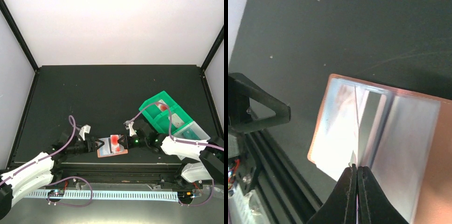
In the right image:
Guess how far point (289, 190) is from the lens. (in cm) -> I'd say 25.1 cm.
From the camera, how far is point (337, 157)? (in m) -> Maybe 0.177 m.
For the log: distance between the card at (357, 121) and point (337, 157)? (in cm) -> roughly 4.1 cm
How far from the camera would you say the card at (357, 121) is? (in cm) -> It's about 16.4 cm away.
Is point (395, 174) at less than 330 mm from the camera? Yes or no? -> Yes.
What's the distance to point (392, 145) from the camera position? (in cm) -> 14.4 cm, roughly.
